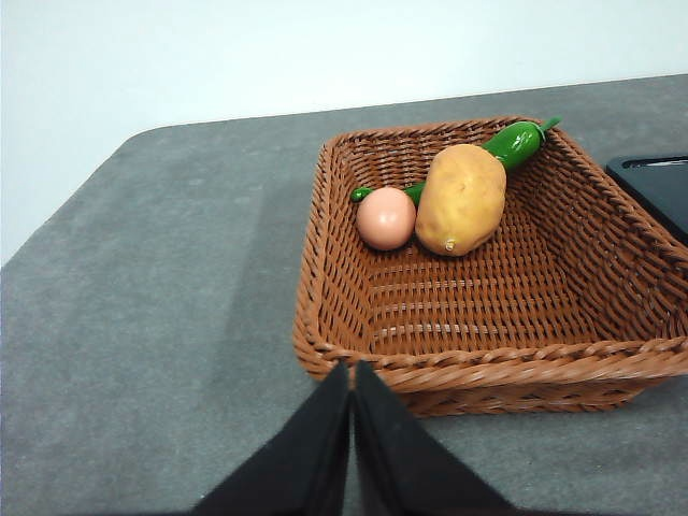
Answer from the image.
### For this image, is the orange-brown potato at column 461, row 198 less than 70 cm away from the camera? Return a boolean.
True

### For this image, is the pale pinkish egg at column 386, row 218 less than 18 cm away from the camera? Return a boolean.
False

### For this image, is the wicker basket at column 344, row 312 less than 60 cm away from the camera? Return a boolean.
True

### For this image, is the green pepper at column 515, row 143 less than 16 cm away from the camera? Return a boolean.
False

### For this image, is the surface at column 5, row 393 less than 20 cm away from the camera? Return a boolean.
False

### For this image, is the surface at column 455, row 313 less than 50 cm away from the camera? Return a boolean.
True

